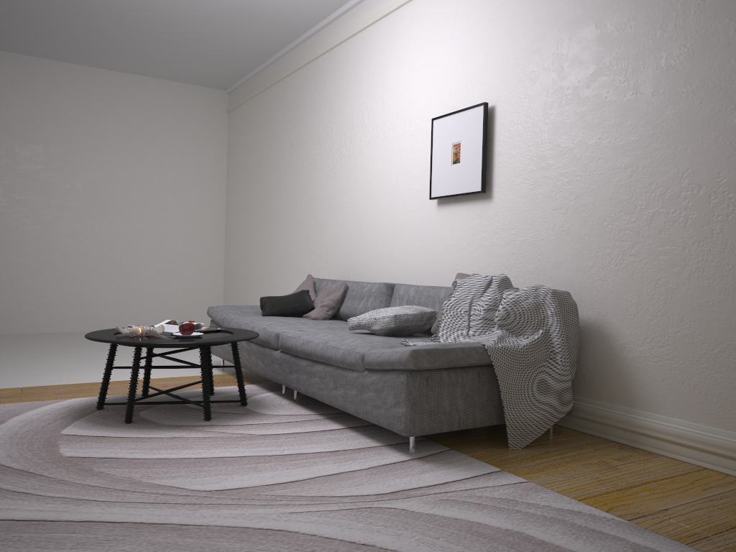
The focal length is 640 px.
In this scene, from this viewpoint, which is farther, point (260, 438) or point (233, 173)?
point (233, 173)

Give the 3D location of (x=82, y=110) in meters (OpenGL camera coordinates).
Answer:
(-3.75, 2.00, -7.67)

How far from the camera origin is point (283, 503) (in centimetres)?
223

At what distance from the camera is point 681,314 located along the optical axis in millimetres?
2941

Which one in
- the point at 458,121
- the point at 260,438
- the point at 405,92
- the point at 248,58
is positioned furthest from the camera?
the point at 248,58

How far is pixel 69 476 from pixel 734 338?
2764 millimetres

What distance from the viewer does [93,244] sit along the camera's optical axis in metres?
7.77

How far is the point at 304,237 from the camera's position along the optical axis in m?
6.47

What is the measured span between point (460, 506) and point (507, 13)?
9.97 feet

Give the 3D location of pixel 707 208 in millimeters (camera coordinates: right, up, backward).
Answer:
(1402, 303, -2843)

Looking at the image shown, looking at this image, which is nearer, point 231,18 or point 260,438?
point 260,438

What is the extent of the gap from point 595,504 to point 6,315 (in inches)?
283

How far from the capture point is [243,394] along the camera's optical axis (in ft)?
12.3

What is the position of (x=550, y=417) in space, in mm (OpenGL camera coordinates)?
(760, -681, -3071)

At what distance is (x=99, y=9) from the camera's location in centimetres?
596

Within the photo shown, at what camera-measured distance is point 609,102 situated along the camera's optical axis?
3.30 m

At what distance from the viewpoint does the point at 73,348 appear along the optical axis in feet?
20.5

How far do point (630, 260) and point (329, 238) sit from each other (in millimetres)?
3343

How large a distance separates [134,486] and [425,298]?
2.17 meters

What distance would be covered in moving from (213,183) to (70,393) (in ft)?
16.2

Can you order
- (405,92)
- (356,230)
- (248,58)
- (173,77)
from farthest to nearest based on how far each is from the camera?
1. (173,77)
2. (248,58)
3. (356,230)
4. (405,92)

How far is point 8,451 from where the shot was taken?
108 inches

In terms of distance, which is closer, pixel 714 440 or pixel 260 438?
pixel 714 440
